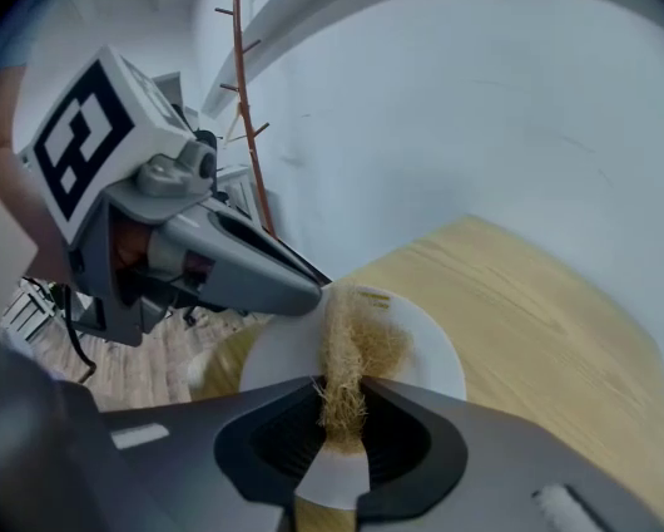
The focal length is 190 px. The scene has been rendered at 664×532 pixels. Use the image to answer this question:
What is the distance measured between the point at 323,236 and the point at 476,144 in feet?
2.58

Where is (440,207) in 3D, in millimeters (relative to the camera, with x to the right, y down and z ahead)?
(278, -156, 440)

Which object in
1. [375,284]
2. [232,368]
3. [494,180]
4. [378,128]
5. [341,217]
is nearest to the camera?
[232,368]

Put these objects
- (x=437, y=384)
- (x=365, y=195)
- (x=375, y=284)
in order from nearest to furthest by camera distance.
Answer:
(x=437, y=384), (x=375, y=284), (x=365, y=195)

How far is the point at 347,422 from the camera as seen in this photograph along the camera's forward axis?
0.246ft

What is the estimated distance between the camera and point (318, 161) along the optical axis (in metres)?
0.77

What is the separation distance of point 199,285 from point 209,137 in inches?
35.05

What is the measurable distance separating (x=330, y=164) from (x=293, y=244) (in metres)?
0.78

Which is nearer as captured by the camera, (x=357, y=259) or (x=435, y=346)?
(x=435, y=346)

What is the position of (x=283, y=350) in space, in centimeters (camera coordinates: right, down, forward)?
(-3.7, 6.2, 13.0)

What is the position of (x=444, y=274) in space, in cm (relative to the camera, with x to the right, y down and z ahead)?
(14.9, 0.9, 22.7)

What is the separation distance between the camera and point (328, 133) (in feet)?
2.12

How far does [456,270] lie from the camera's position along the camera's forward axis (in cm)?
23.0

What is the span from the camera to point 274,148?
101.0 centimetres

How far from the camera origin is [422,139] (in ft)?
1.31

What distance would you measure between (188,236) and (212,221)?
0.099ft

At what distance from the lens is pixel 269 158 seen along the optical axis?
110.8 centimetres

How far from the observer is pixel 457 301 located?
18.9cm

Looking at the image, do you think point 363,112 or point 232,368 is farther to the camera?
point 363,112

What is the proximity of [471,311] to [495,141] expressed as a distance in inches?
14.38

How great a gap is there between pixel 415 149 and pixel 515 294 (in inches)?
16.42

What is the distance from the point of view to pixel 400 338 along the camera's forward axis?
0.388ft
